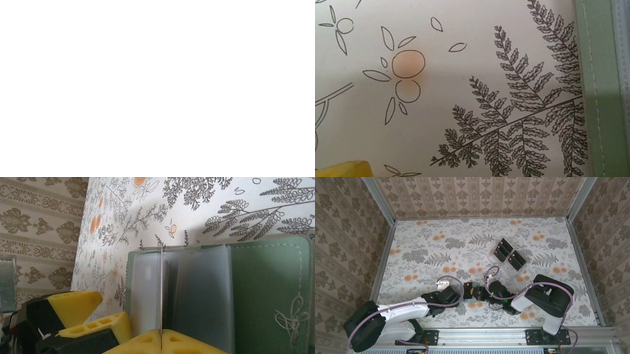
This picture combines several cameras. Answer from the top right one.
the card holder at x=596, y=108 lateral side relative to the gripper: Right.
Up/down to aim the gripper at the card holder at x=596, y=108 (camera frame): Up.
